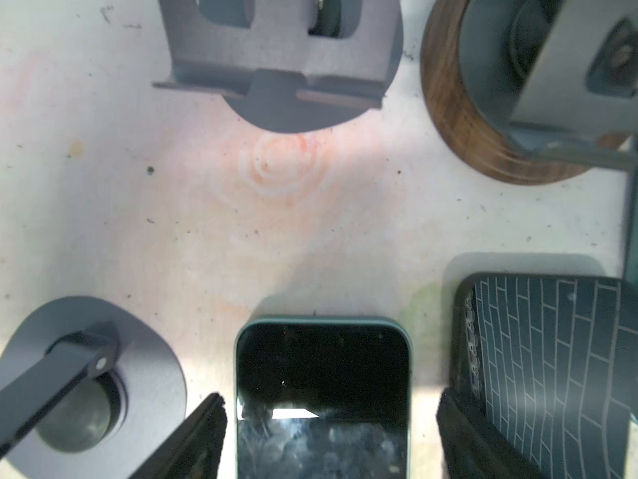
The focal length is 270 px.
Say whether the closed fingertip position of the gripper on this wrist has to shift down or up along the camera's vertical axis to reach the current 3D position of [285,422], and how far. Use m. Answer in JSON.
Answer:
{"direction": "down", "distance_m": 0.018}

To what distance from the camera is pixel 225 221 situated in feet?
0.386

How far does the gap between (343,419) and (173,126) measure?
13.5 centimetres

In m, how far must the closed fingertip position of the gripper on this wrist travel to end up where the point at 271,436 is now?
0.037

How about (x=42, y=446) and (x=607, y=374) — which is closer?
(x=607, y=374)

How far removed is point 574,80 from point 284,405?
0.437 feet

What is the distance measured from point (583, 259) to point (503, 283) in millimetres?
43

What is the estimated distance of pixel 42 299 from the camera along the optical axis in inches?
4.74

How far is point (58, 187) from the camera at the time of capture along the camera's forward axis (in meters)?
0.120

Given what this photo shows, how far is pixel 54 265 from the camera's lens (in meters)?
0.120

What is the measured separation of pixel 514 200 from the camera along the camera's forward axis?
0.114m

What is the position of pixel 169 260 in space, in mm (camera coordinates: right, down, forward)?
(-64, 9, 119)

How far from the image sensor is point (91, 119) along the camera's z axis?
0.392 feet

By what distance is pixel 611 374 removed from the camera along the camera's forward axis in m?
0.101

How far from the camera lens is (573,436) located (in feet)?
0.334

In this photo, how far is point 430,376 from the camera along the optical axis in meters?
0.116

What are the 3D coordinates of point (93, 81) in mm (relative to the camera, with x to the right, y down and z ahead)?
(-95, -62, 119)

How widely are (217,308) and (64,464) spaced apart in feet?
0.312

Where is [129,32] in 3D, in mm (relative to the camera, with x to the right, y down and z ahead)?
(-79, -81, 119)

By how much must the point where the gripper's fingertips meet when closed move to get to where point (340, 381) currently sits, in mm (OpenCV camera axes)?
(7, 0, 16)

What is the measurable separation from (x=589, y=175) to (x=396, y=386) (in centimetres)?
11.8

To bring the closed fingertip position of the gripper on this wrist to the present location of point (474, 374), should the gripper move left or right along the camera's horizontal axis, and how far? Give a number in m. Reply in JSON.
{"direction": "right", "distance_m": 0.062}

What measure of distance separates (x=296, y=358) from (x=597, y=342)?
12.0cm
